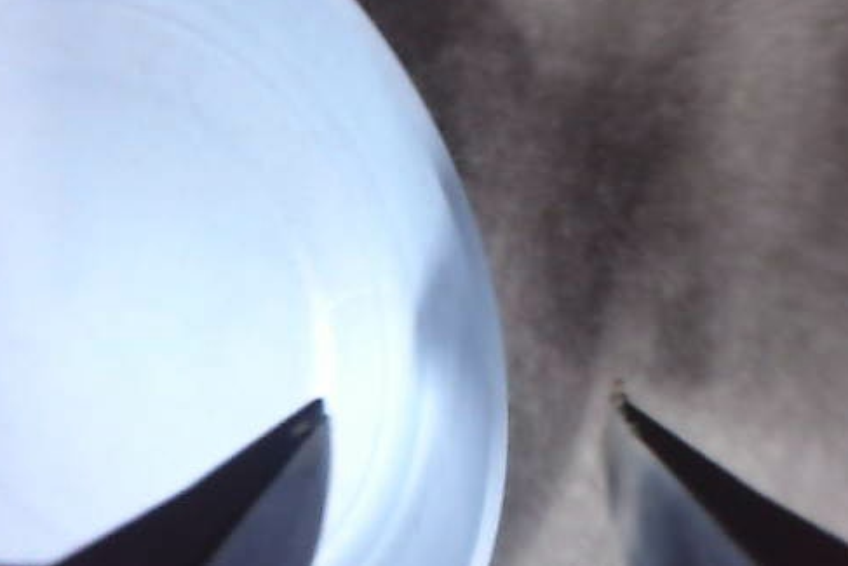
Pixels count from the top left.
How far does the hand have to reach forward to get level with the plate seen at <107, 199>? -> about 5.7 centimeters
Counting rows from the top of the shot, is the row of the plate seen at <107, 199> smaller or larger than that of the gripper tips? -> smaller
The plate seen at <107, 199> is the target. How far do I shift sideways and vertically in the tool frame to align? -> left by 7.7 centimeters, then up by 2.5 centimeters
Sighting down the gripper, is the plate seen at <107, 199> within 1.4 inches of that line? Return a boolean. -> false
